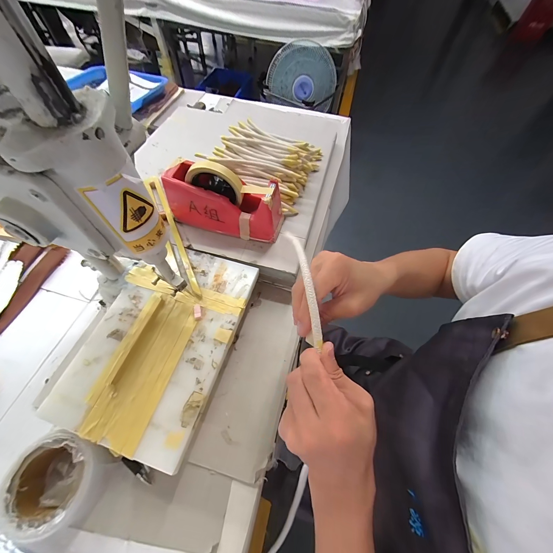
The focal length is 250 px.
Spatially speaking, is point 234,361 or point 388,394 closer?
point 388,394

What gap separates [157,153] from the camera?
0.577 m

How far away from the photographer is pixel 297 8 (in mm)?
1337

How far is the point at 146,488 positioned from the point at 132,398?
0.119 m

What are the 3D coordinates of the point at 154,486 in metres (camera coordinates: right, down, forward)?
(-0.161, 0.277, 0.328)

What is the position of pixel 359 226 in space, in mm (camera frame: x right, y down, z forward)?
(549, -331, 1635)

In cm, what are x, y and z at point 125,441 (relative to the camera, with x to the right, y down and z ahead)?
(-18.5, 20.2, 30.4)

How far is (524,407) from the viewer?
7.45 inches

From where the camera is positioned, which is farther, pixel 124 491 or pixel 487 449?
pixel 124 491

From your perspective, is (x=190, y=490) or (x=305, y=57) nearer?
(x=190, y=490)

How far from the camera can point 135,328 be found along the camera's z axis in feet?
1.221

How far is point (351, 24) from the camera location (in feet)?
4.458

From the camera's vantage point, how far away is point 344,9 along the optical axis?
1413 mm

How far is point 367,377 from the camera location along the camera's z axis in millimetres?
473

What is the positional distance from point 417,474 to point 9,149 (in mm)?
423

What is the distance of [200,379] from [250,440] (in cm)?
11.7

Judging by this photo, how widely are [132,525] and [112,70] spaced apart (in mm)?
498

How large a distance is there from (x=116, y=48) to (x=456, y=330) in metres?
0.437

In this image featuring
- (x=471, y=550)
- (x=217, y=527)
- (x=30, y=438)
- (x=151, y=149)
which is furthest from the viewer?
(x=151, y=149)

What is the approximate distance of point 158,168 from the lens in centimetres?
55.8

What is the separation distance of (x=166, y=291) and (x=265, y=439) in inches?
10.61

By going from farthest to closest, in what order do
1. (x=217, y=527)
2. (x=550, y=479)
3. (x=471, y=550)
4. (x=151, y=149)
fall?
(x=151, y=149) > (x=217, y=527) > (x=471, y=550) > (x=550, y=479)

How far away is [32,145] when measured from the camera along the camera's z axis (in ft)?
0.520
